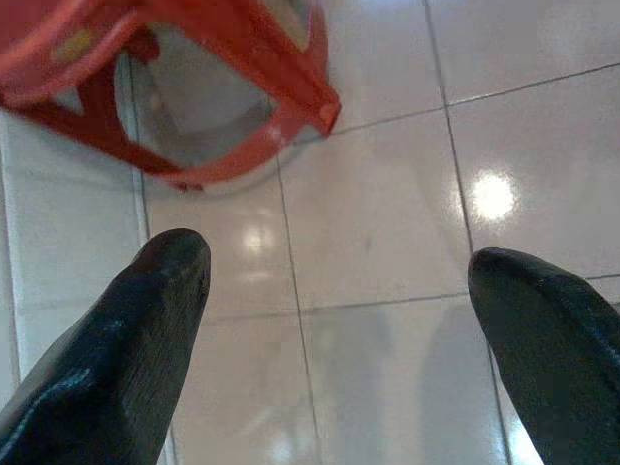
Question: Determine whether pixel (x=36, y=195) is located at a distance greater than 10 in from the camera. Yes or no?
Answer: Yes.

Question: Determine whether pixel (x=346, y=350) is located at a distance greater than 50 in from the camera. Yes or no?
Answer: No.

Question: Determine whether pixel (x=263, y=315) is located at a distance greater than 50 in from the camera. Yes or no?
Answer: No.

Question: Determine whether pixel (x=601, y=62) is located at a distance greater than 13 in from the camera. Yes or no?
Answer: Yes.

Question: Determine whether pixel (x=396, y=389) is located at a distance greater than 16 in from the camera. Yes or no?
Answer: Yes.

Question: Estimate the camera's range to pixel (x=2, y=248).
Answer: 0.525 m.

